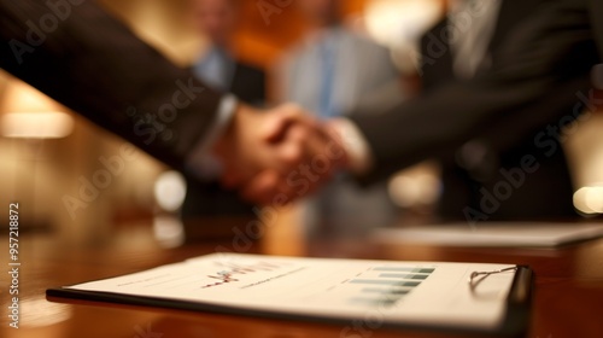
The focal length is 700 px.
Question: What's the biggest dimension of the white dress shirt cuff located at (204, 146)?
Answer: Approximately 8 centimeters.

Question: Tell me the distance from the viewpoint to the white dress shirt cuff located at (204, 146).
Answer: Approximately 65 centimeters.

